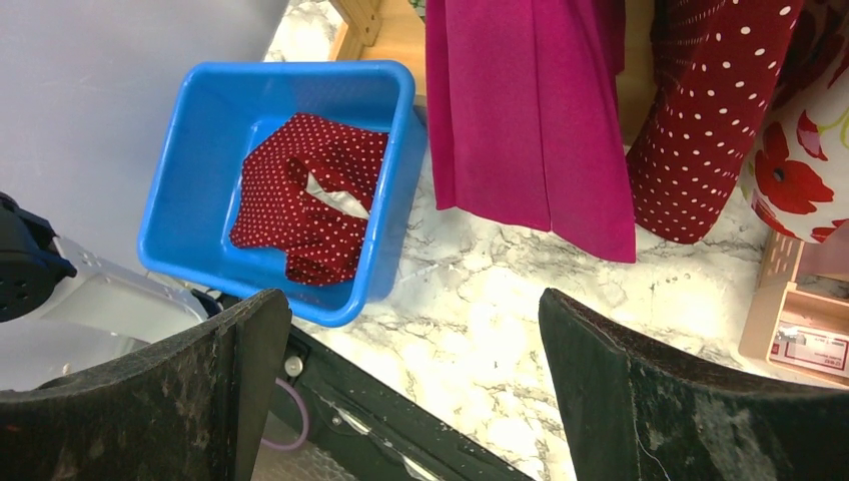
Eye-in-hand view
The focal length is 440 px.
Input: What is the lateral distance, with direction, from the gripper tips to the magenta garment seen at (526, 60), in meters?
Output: My estimate is 0.052 meters to the right.
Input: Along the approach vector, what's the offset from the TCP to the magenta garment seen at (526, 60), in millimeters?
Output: 116 millimeters forward.
